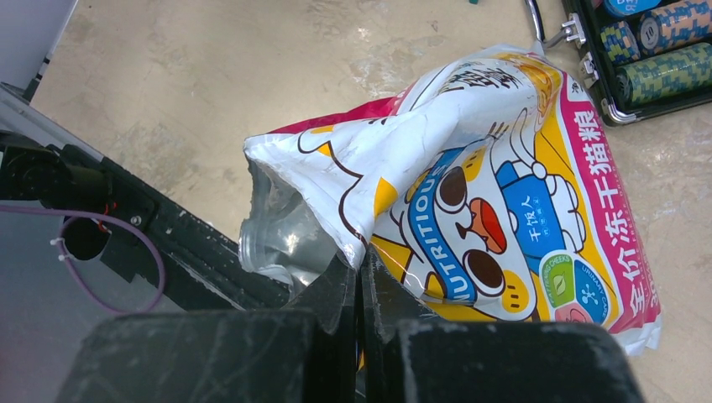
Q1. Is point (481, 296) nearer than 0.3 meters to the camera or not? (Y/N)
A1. Y

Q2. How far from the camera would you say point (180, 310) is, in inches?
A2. ~18.7 inches

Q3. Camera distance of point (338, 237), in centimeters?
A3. ~11.6 centimeters

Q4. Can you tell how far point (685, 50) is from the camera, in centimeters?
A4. ~32.0 centimeters

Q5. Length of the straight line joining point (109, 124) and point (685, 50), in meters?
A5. ~0.704 meters

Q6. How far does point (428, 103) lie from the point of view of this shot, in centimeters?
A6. ~15.9 centimeters

